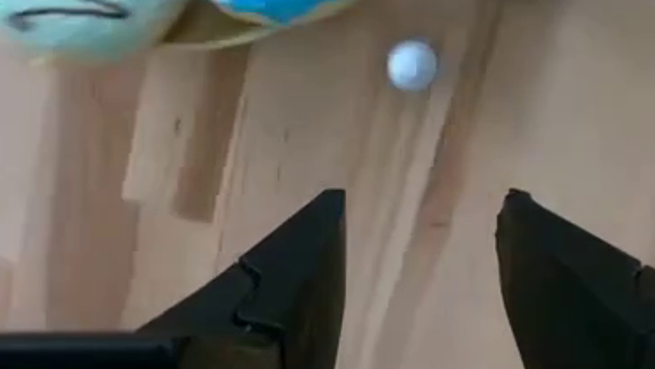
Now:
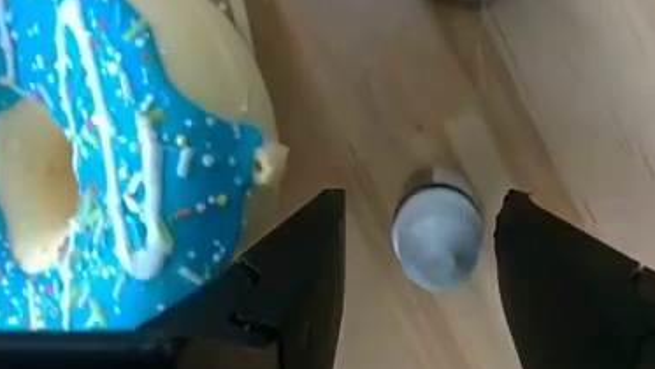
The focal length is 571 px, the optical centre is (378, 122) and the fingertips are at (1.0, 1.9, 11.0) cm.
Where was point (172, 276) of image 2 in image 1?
out of view
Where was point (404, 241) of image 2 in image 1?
[395, 60]
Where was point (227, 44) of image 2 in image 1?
out of view
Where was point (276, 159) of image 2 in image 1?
out of view
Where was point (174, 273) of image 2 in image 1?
out of view
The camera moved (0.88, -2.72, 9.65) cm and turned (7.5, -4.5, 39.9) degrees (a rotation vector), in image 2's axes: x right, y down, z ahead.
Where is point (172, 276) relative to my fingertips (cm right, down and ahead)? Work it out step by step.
Match in image 1: out of view, so can't triangulate
Depth by eye ≈ 9.1 cm
Right of the camera = (x - centre x) · depth / focal length = (172 - 378) · 9.1 / 571 = -3.3 cm
Down from the camera = (y - centre y) · depth / focal length = (276 - 122) · 9.1 / 571 = 2.5 cm
From the fingertips = (right, down, depth) - fingertips = (-3.3, 2.5, 9.1) - (1.0, 1.9, 11.0) = (-4.3, 0.6, -1.9) cm
Between the fingers? maybe
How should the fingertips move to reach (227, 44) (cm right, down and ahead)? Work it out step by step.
Match in image 1: out of view, so can't triangulate
Depth by eye ≈ 10.2 cm
Right of the camera = (x - centre x) · depth / focal length = (227 - 378) · 10.2 / 571 = -2.7 cm
Down from the camera = (y - centre y) · depth / focal length = (44 - 122) · 10.2 / 571 = -1.4 cm
From the fingertips = (right, down, depth) - fingertips = (-2.7, -1.4, 10.2) - (1.0, 1.9, 11.0) = (-3.7, -3.3, -0.8) cm
Between the fingers? no
